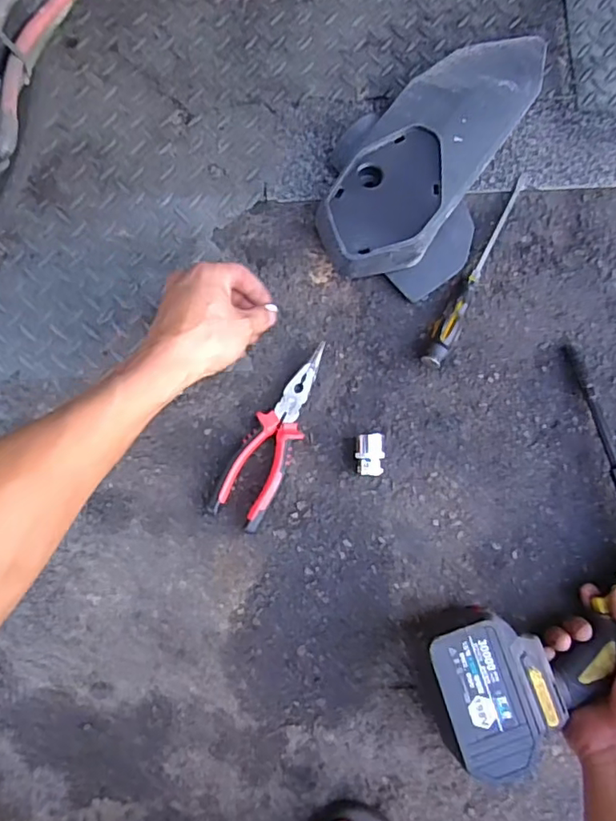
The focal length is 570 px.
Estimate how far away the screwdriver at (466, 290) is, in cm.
57.4
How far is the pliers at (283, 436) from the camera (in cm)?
55.3
